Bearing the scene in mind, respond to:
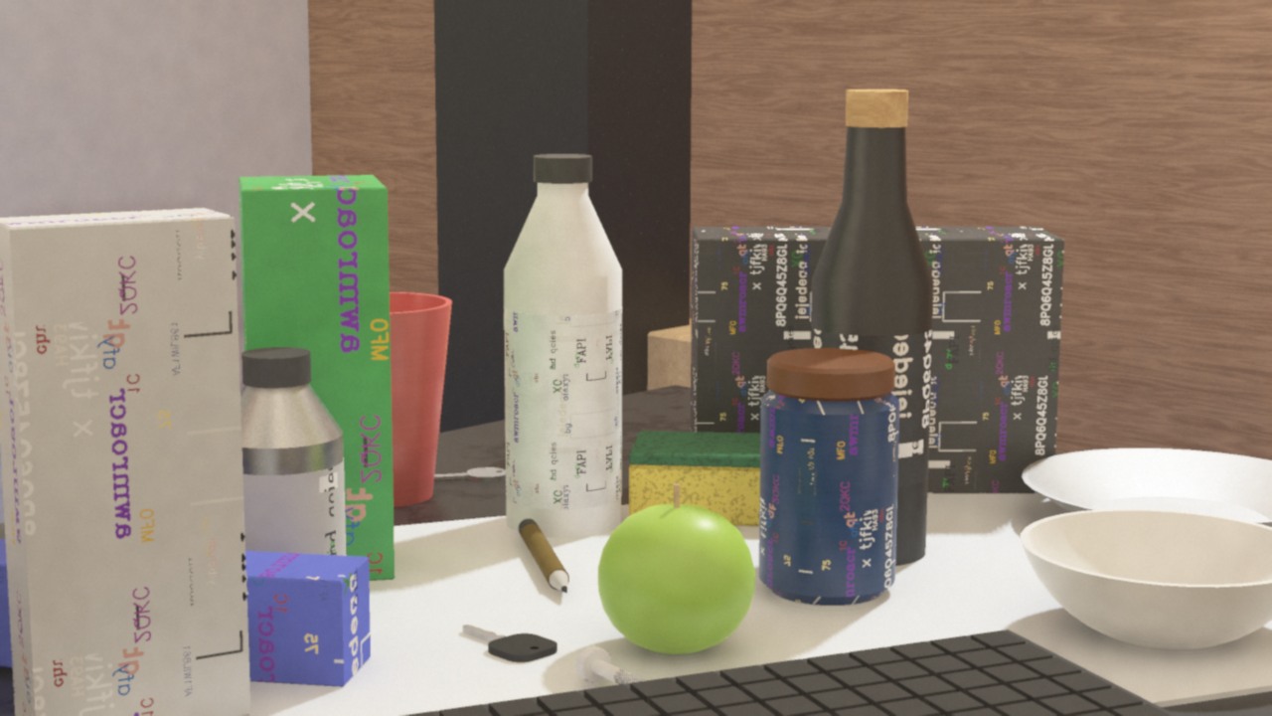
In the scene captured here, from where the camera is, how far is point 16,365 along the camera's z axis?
0.69 meters

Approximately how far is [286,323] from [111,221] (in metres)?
0.21

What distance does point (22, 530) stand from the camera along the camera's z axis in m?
0.71

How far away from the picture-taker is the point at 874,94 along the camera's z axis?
93.7 centimetres

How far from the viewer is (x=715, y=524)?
819mm

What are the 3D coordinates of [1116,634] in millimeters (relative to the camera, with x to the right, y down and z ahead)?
(206, 119, 839)

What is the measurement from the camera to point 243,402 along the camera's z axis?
85.4 cm

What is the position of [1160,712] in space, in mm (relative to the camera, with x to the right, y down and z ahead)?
(192, 130, 716)

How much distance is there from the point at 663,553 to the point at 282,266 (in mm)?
234

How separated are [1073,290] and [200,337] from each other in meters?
2.97

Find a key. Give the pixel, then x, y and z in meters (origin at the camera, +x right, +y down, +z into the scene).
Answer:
(477, 474), at (-0.093, 0.069, 1.149)

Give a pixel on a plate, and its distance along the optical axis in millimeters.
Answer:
[1157,481], 1098 millimeters

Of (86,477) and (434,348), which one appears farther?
(434,348)

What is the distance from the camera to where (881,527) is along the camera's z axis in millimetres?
897

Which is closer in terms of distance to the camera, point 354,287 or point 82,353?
point 82,353

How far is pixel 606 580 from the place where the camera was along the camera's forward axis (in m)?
0.82

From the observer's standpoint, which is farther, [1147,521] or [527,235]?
[527,235]

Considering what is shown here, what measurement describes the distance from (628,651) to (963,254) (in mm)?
360

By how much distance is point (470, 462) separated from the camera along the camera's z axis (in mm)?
1191
